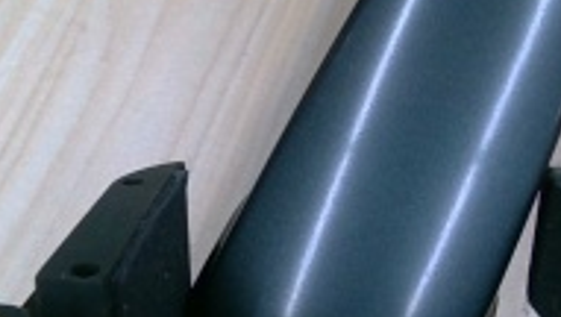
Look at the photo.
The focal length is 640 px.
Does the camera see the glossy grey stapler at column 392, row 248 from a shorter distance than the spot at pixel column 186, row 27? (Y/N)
Y.
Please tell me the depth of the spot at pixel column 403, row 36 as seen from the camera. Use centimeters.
About 9.9 cm.
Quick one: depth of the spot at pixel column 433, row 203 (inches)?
About 3.5 in.
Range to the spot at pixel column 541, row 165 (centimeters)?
About 9.4 cm.
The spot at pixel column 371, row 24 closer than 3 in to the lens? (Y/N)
N.
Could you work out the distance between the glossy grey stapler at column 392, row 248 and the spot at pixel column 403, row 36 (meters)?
About 0.033 m.
